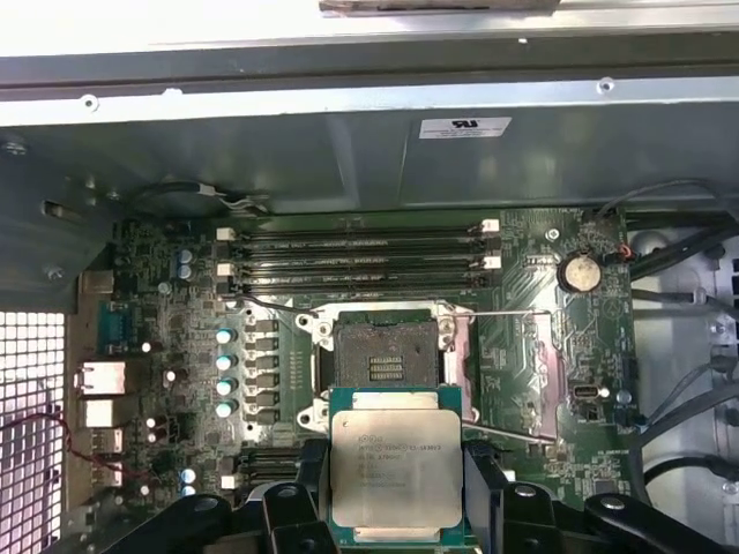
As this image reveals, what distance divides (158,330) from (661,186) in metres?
0.282

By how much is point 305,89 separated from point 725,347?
0.941ft

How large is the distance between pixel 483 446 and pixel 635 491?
0.162 m

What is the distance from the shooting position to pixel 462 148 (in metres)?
0.180

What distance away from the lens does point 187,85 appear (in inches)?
4.80

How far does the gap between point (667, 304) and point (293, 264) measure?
0.745ft

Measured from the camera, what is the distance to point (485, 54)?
0.394 ft

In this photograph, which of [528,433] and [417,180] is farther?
[528,433]

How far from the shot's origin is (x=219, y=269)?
0.821 ft

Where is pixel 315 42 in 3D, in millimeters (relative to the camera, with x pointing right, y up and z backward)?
(-14, 64, -121)

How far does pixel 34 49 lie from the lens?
12.3cm

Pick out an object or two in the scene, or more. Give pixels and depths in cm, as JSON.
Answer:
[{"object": "cpu", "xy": [396, 472], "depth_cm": 15.0}]

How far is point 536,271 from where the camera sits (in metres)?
0.265

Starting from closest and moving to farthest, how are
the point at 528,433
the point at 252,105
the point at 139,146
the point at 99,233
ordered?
the point at 252,105 → the point at 139,146 → the point at 99,233 → the point at 528,433

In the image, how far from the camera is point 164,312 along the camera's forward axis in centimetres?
26.7

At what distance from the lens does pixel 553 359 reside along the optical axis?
0.261 metres

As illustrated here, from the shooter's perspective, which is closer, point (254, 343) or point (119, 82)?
point (119, 82)

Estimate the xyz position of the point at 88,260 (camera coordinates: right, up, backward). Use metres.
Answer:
(-0.134, 0.011, -0.218)
